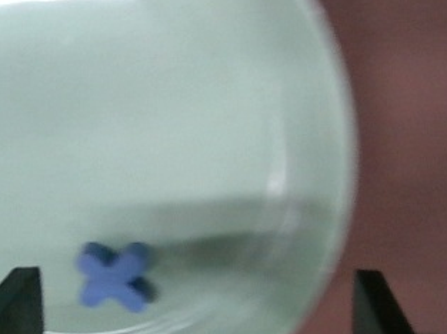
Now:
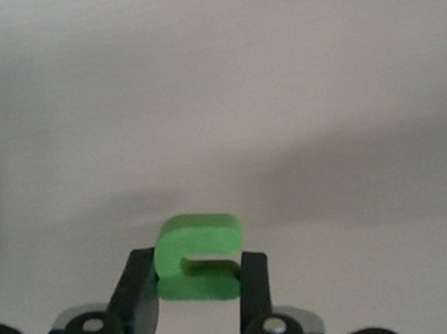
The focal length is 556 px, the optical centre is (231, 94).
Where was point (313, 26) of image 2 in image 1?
out of view
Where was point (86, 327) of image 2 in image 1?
on the gripper
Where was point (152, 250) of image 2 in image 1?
on the gripper
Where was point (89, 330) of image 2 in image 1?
on the gripper
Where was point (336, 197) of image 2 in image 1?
out of view
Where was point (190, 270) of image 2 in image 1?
moved
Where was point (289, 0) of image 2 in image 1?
out of view
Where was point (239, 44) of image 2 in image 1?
out of view
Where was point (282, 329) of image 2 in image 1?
on the gripper
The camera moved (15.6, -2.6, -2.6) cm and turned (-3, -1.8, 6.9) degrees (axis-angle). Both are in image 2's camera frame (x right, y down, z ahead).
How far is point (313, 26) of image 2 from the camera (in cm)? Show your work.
In image 1: out of view, so can't triangulate
Depth by eye ≈ 18.4 cm
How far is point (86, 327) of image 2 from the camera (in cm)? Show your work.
In image 1: it moves with the camera, so can't triangulate
Depth by eye ≈ 11.7 cm
